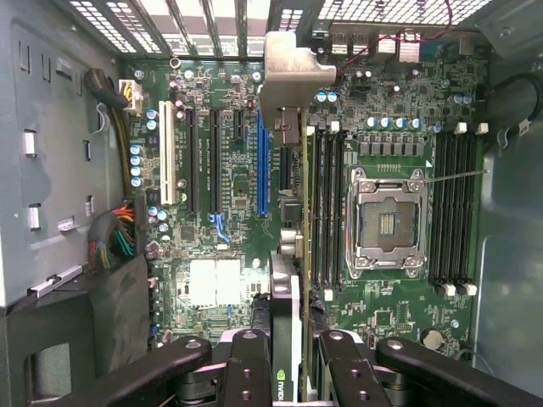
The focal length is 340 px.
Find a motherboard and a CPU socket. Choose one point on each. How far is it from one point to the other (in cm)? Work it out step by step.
Motherboard: at (212, 174), depth ≈ 29.1 cm
CPU socket: at (387, 209), depth ≈ 30.6 cm
Gap across the image ≈ 16.0 cm
Depth gap = 30.6 - 29.1 = 1.5 cm
Distance = sqrt(gap across the image^2 + depth gap^2) = sqrt(16.0^2 + 1.5^2) = 16.1 cm
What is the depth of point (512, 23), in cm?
22.6
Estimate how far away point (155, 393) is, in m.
0.08
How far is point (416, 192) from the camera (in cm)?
30.4
